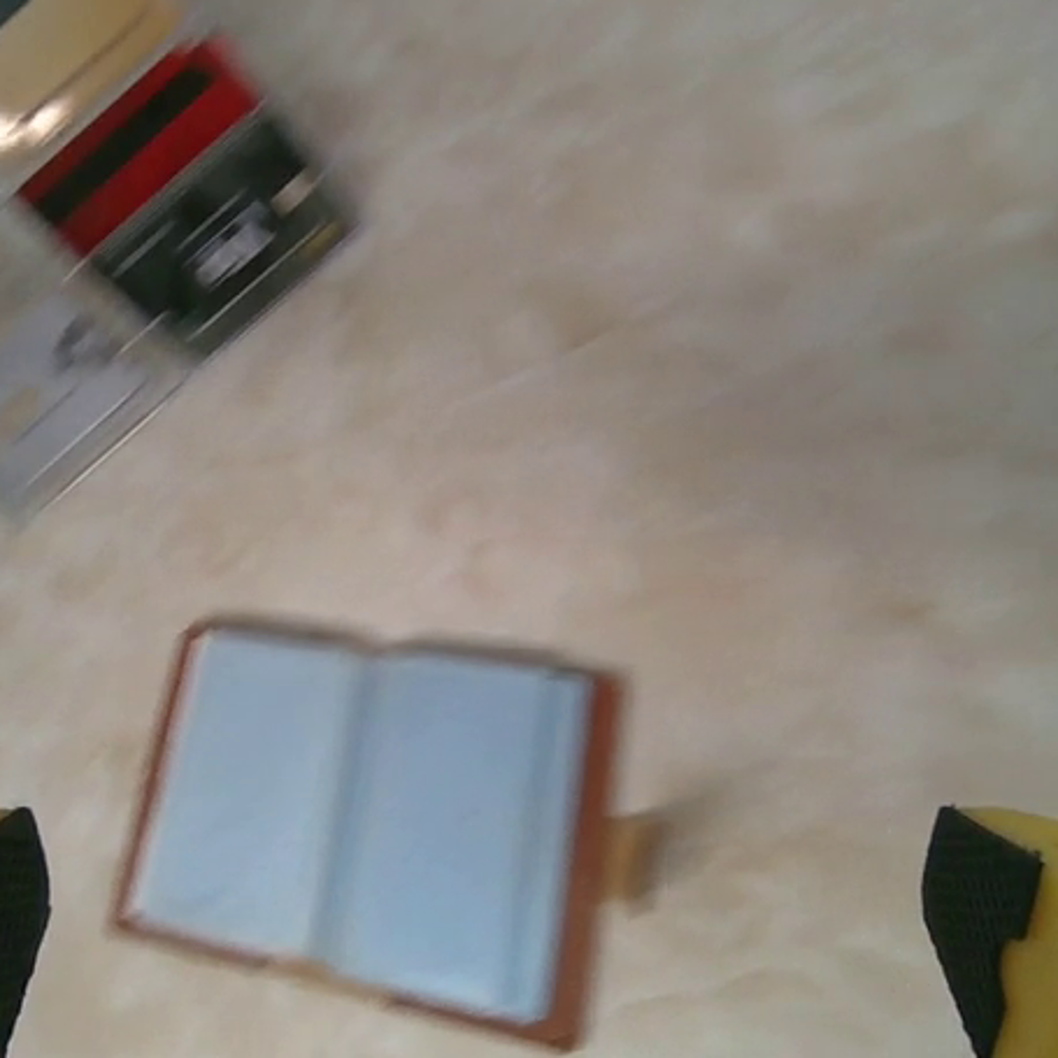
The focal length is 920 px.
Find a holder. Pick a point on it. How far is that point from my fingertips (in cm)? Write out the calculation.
Where the fingertips would meet: at (487, 855), depth ≈ 9.3 cm
Holder: at (366, 826), depth ≈ 28.1 cm
Ahead = object depth - fingertip depth = 28.1 - 9.3 = 18.8 cm
Right of the fingertips ≈ -3.6 cm
Down from the fingertips ≈ 6.2 cm
Total distance = √(ahead² + right² + down²) = √(18.8² + (-3.6)² + 6.2²) = 20.1 cm
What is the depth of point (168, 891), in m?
0.301
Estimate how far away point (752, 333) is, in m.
0.303
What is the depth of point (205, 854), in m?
0.298
